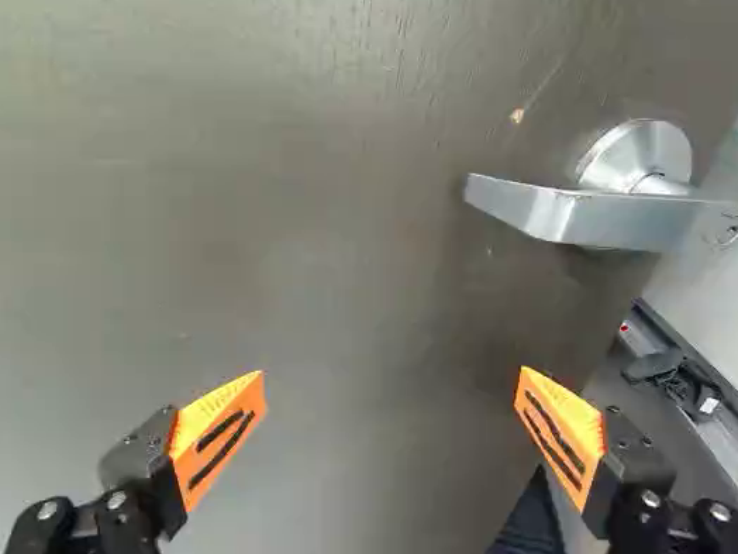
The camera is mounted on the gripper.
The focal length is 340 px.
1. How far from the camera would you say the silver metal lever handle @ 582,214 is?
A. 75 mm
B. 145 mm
B. 145 mm
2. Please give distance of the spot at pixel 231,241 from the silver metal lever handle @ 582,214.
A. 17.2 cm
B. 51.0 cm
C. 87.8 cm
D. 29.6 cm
A. 17.2 cm
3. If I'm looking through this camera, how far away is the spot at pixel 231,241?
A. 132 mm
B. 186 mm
B. 186 mm
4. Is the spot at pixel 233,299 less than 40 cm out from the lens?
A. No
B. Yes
B. Yes
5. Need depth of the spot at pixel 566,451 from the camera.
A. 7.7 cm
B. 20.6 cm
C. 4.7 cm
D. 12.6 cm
D. 12.6 cm
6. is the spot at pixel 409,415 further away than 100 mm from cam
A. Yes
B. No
A. Yes
